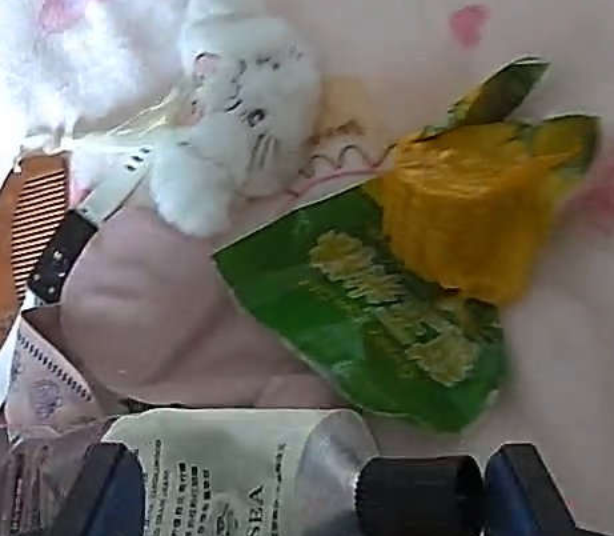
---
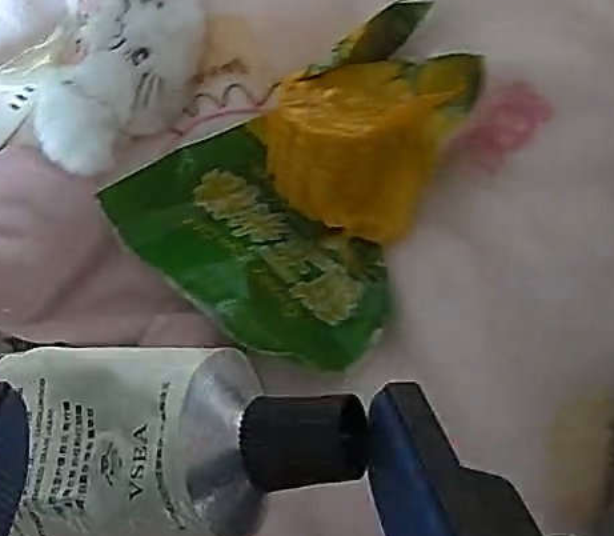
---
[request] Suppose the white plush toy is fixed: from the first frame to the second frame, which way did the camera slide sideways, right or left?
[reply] Right
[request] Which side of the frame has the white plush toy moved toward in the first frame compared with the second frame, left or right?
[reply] Right
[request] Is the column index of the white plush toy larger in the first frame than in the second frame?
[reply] Yes
